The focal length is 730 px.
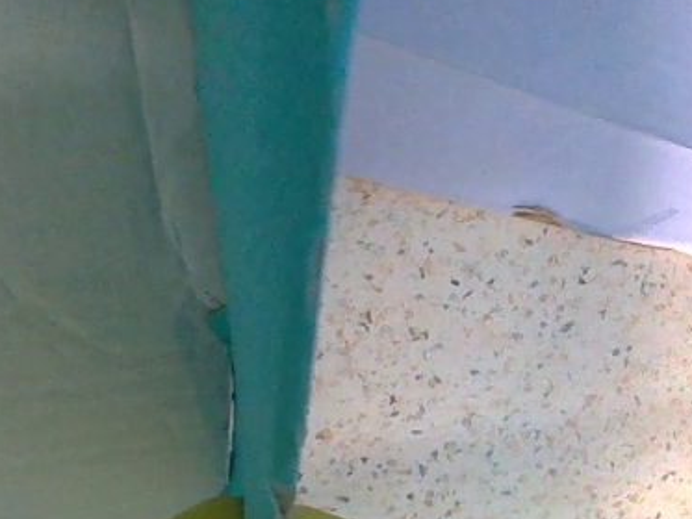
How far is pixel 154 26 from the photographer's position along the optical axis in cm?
12.8

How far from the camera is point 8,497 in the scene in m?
0.134

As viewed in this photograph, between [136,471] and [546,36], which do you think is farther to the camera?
[546,36]

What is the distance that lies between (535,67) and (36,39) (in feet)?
0.347

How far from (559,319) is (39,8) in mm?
144

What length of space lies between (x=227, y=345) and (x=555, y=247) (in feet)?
0.299

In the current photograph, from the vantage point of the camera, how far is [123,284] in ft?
0.449

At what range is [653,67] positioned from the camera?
0.184 m

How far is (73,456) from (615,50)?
5.91 inches

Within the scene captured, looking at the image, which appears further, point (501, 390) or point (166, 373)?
point (501, 390)

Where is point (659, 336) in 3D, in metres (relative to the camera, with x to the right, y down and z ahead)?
(0.088, 0.022, 0.215)

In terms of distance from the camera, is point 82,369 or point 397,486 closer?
point 82,369

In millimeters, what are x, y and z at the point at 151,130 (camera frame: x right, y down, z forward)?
(-36, -24, 133)

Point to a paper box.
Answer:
(268, 193)

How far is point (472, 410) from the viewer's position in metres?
0.186

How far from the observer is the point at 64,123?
12.7 centimetres

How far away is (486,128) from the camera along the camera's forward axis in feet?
0.546

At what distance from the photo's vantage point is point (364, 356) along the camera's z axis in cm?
16.9
